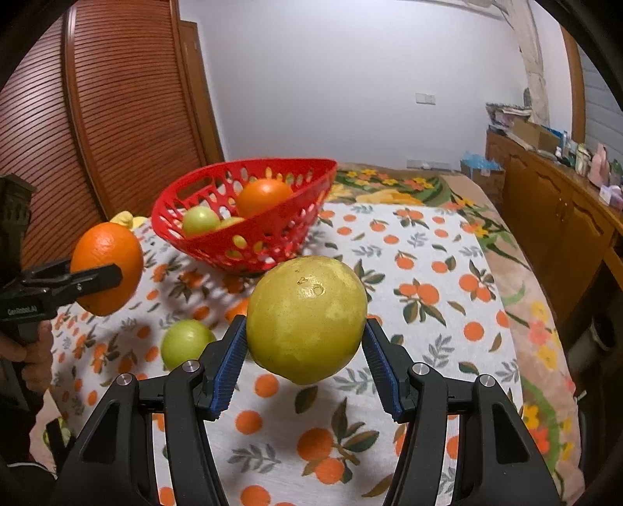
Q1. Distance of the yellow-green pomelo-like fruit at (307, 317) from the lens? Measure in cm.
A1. approximately 9.0 cm

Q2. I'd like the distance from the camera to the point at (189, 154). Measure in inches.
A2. approximately 45.3 in

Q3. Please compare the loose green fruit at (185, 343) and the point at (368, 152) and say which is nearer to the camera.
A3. the loose green fruit at (185, 343)

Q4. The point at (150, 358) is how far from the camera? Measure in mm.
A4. approximately 196 mm

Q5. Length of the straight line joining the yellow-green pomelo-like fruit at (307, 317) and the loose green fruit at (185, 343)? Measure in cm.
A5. approximately 12.0 cm

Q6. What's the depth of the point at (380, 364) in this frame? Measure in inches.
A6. approximately 3.4 in

